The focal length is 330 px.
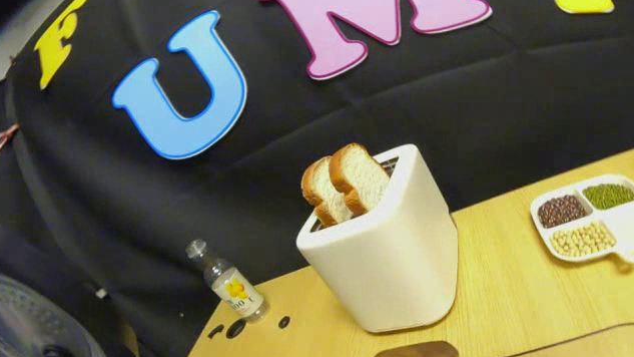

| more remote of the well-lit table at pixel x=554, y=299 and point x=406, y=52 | point x=406, y=52 |
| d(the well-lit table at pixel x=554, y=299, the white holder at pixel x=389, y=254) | 0.184 metres |
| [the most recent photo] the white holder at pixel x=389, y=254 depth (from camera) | 0.280 metres |
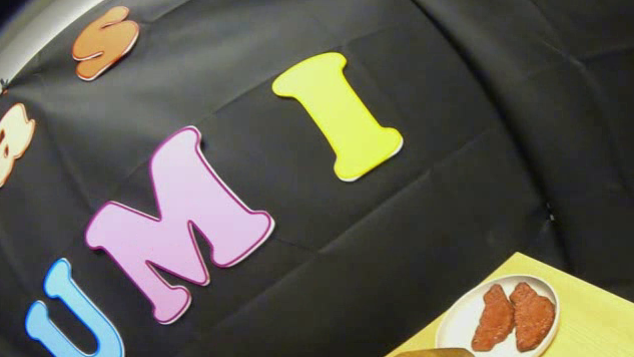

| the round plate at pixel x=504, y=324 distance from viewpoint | 0.356 metres |
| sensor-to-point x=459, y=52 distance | 0.749 metres |
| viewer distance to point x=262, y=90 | 0.674 metres |
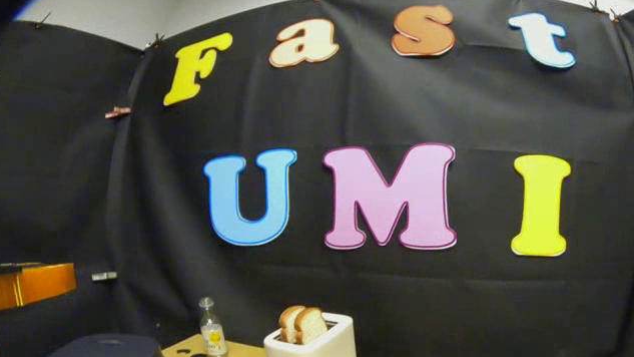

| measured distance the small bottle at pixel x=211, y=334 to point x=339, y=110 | 0.802 metres |
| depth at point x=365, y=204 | 0.856 metres |
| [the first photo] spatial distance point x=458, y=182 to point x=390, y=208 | 0.351 metres |
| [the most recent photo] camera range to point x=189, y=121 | 1.139 metres |
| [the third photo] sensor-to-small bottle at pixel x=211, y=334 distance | 0.759 metres |
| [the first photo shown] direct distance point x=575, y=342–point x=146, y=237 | 0.847 metres |
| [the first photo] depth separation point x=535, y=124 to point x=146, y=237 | 0.205 metres |
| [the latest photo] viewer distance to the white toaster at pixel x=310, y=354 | 0.523 metres |
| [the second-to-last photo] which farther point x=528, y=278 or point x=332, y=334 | point x=332, y=334 |
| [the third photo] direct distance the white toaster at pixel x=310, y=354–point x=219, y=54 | 1.197 metres |
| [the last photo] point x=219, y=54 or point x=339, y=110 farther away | point x=219, y=54 |
